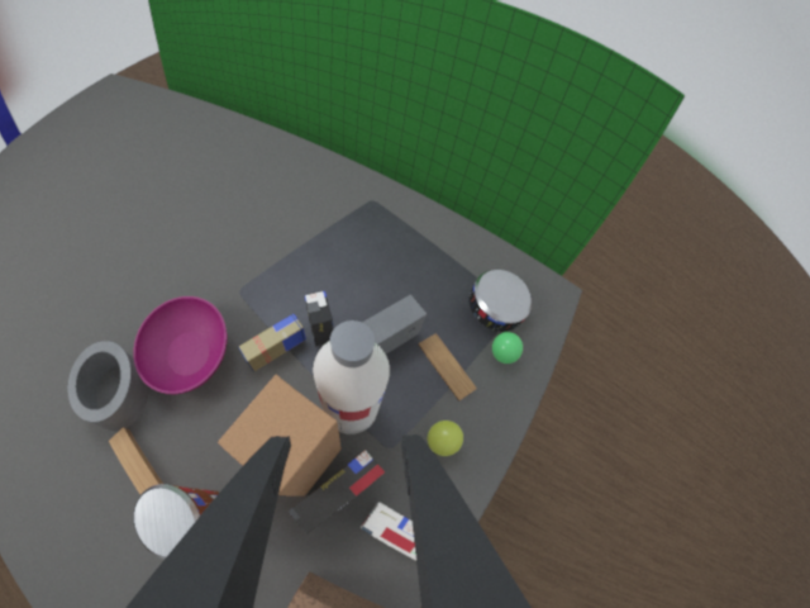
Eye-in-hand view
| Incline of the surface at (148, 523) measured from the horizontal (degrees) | 0 |
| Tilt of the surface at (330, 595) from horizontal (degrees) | 90 |
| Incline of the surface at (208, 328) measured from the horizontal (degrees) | 34 |
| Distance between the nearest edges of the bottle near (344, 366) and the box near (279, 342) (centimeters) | 7.0 |
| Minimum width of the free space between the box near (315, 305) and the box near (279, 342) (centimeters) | 0.9 |
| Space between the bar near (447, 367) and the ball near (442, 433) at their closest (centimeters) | 3.6 |
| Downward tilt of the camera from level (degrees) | 58 |
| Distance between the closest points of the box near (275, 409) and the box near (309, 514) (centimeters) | 0.6 |
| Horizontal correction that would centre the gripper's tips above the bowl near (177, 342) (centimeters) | 24.8 |
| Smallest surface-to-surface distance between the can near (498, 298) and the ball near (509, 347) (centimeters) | 1.1 |
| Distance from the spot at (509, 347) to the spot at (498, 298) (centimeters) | 7.1 |
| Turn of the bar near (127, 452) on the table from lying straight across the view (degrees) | 41 |
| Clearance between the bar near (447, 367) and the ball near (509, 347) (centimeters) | 4.4 |
